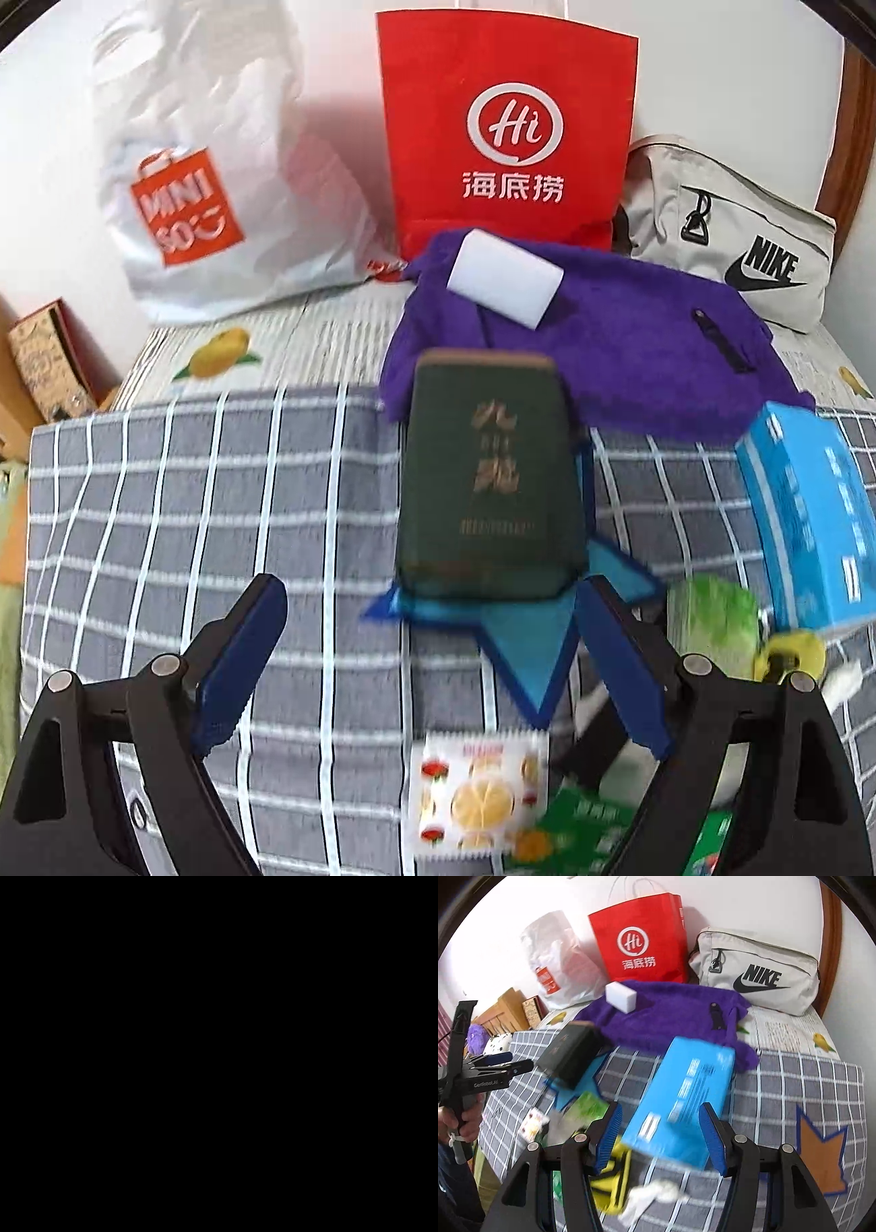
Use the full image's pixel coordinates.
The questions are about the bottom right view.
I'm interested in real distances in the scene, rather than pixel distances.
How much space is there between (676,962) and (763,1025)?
25.5cm

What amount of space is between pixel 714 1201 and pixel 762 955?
0.456m

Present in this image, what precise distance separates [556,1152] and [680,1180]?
6.13 inches

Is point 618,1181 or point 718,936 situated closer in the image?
point 618,1181

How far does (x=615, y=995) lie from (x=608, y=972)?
0.146 m

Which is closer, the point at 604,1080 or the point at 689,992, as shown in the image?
the point at 604,1080

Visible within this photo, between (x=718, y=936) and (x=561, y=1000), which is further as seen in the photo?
(x=561, y=1000)

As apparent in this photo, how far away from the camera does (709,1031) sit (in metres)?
0.310

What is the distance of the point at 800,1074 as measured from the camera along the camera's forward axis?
208 millimetres

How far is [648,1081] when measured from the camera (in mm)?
264

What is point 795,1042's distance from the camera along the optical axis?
0.261 meters

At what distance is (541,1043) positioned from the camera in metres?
0.374

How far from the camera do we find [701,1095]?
170 mm

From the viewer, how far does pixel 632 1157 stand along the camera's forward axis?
18.8cm

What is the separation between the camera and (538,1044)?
0.377 metres

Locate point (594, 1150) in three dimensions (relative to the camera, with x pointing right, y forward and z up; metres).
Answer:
(-0.030, 0.065, -0.040)

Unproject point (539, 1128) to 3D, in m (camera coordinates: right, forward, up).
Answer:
(-0.210, 0.220, -0.115)
